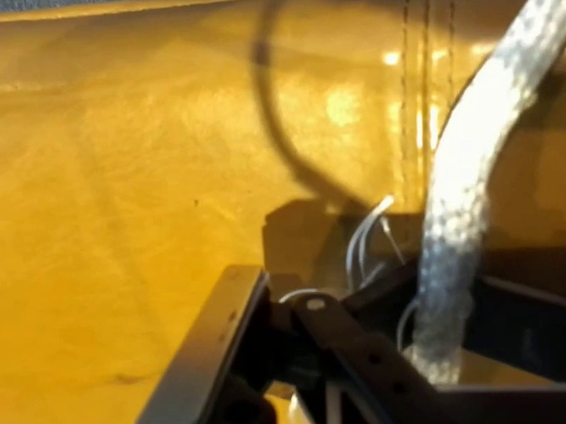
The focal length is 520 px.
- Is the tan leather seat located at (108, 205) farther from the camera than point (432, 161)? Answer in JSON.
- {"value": true}
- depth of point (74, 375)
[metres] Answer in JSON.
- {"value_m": 0.201}
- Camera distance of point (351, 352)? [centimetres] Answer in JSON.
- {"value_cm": 9.5}
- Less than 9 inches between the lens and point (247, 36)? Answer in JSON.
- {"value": true}
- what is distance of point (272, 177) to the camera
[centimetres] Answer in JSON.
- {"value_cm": 15.7}
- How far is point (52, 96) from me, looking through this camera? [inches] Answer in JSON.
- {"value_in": 6.7}
